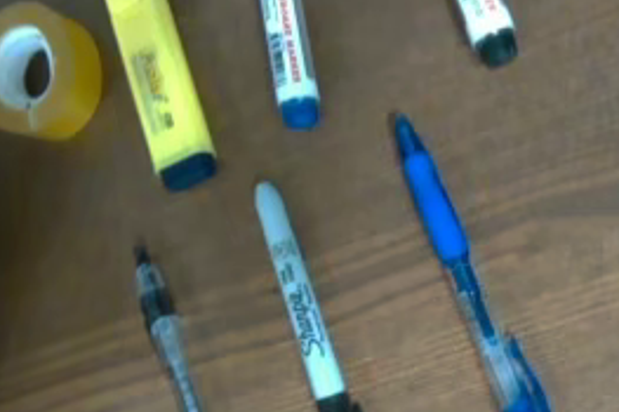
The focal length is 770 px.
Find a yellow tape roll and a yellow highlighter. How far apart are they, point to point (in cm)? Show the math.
Yellow tape roll: pixel (34, 57), depth ≈ 33.8 cm
Yellow highlighter: pixel (182, 149), depth ≈ 30.2 cm
Difference across the image ≈ 9.1 cm
Depth difference = 33.8 - 30.2 = 3.6 cm
Distance = √(difference across the image² + depth difference²) = √(9.1² + 3.6²) = 9.8 cm
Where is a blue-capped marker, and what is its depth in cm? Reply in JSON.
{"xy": [521, 399], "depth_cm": 26.8}
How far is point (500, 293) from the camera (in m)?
0.28
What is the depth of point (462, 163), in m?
0.28
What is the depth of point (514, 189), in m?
0.28
